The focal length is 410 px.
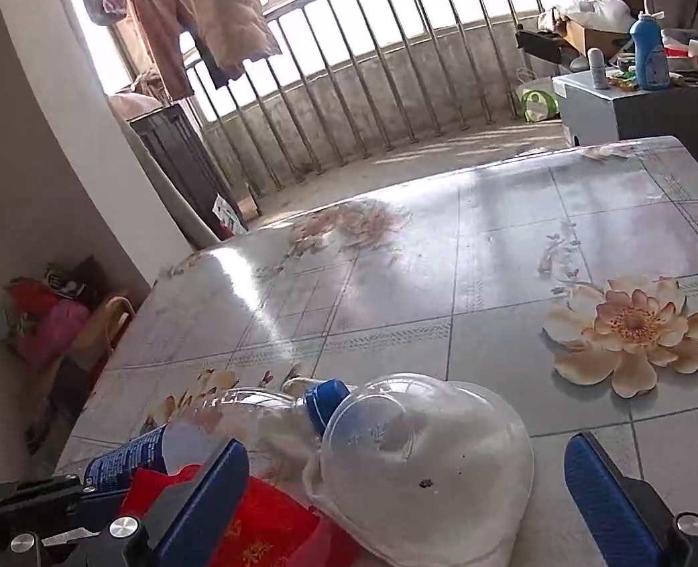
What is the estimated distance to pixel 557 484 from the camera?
0.151m

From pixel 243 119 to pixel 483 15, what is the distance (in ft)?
5.045

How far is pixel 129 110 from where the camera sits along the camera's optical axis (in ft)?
6.095

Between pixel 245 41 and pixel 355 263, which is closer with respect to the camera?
pixel 355 263

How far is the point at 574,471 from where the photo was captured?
9.2 cm

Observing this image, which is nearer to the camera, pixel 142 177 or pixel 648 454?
pixel 648 454

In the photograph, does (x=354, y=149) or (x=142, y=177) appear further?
(x=354, y=149)

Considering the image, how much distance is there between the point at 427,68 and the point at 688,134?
1613 millimetres

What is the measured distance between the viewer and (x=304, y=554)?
15.6cm

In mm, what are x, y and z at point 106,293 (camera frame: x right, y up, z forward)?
(-879, -10, 1308)

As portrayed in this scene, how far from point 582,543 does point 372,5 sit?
7.879 feet

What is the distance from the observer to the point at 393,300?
12.40 inches

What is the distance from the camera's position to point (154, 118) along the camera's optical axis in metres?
1.576

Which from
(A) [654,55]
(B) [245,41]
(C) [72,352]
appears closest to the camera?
(A) [654,55]

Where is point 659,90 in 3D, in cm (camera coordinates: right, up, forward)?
(69.7, 48.7, 68.7)

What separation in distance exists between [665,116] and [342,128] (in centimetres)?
189.3

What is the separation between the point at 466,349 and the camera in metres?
0.243

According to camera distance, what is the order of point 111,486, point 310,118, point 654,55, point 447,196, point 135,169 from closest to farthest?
point 111,486 → point 447,196 → point 654,55 → point 135,169 → point 310,118

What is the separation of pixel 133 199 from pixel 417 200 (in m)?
1.224

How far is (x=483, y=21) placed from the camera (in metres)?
1.818

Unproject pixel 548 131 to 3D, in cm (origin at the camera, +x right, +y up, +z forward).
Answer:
(94.8, 78.2, 176.9)

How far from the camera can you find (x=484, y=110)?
2.130 m

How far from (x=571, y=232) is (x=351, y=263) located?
0.198 meters
